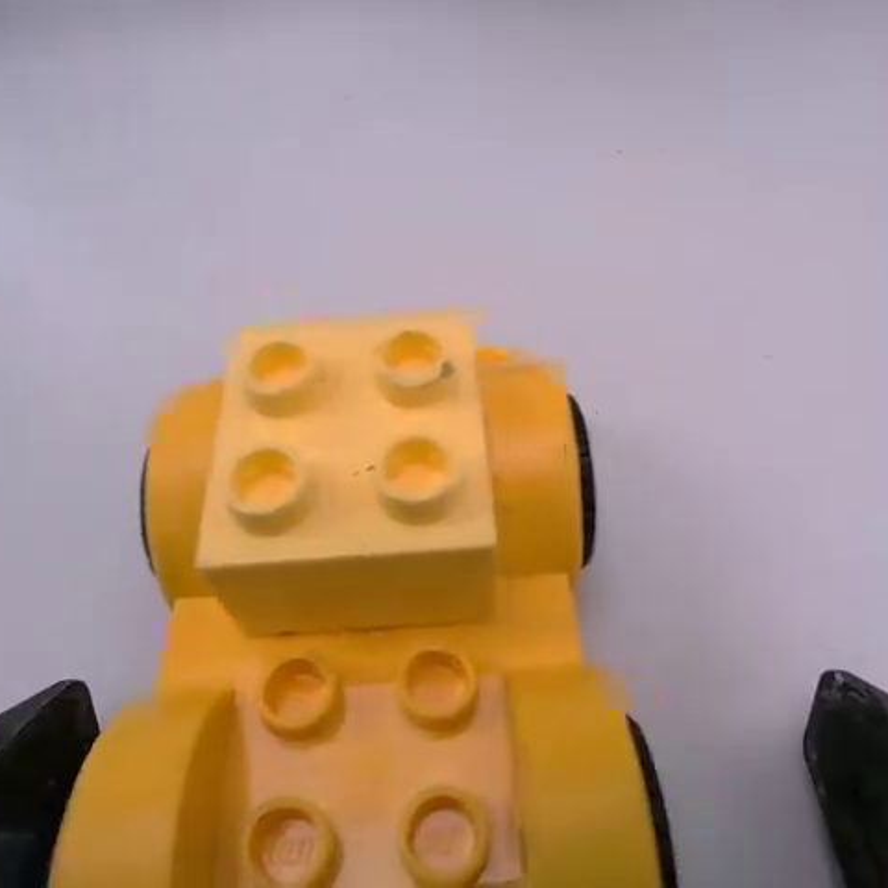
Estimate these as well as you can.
L/R offset to the rounded wheel arch located at (141, 796) from the tips? -> Left by 3.0cm.
Shift the hand to face the paler yellow block located at (345, 465): how much over and up or down? -> Left by 1.3cm, then up by 3.6cm.
I'd like the distance from the camera to the rounded wheel arch located at (141, 796). -> 6.9cm.
